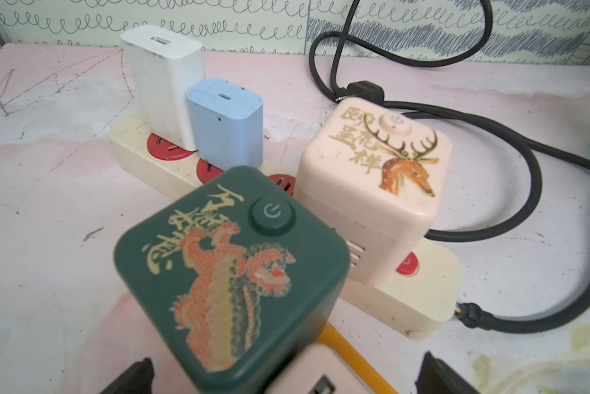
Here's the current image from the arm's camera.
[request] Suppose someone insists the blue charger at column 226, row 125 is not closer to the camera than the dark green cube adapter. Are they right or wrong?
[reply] right
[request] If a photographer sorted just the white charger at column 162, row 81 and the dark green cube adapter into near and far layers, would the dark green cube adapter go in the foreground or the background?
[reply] the foreground
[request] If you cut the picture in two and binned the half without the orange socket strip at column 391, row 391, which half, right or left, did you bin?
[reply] left
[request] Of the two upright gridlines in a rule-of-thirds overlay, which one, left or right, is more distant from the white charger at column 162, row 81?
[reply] right
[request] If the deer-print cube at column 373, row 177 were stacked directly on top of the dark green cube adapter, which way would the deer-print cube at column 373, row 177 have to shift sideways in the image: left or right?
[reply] left
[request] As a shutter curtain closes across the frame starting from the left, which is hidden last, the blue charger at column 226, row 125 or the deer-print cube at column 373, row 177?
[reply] the deer-print cube
